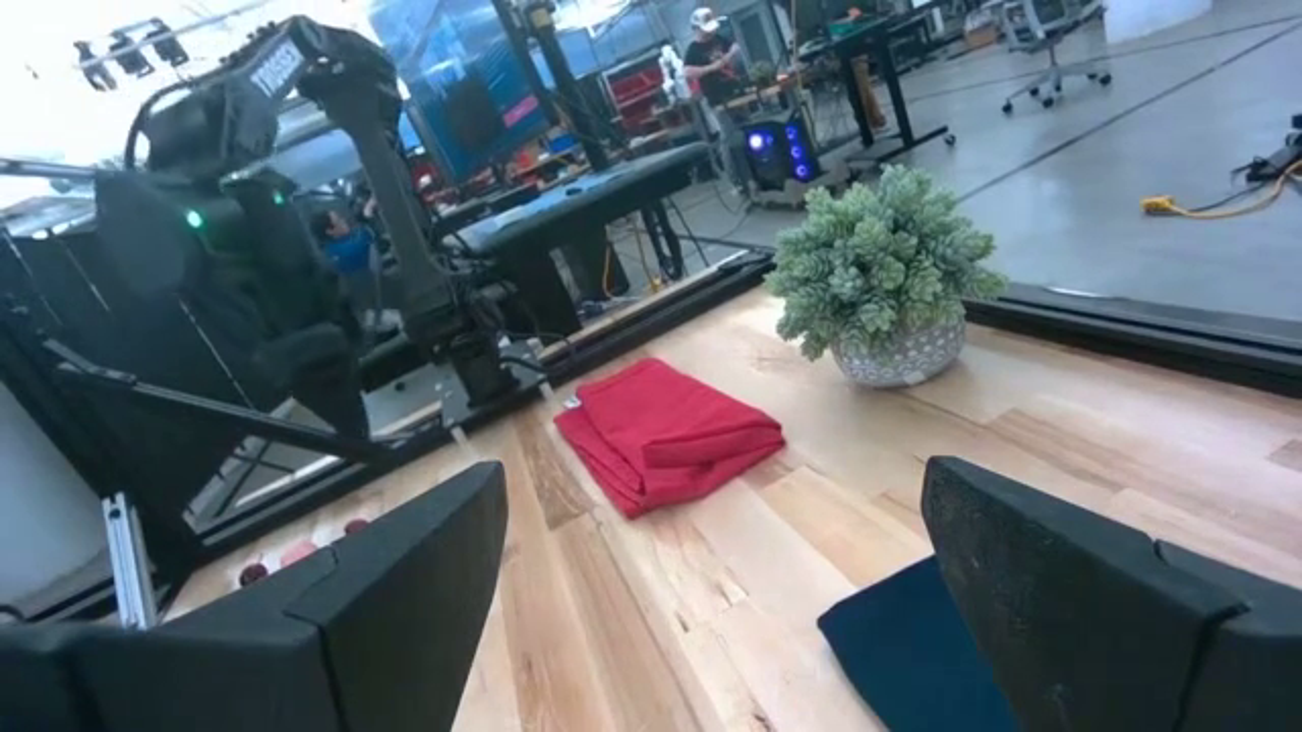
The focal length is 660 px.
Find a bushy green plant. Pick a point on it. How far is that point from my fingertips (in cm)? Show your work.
Where the fingertips would meet: at (716, 481), depth ~ 10.9 cm
Bushy green plant: at (875, 277), depth ~ 40.1 cm
Ahead = object depth - fingertip depth = 40.1 - 10.9 = 29.2 cm
Right of the fingertips ~ 12.5 cm
Down from the fingertips ~ -7.4 cm
Total distance = sqrt(ahead**2 + right**2 + down**2) = sqrt(29.2**2 + 12.5**2 + (-7.4)**2) = 32.6 cm
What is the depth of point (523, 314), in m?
1.185
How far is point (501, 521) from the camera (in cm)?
10.4
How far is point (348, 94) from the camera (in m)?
0.668
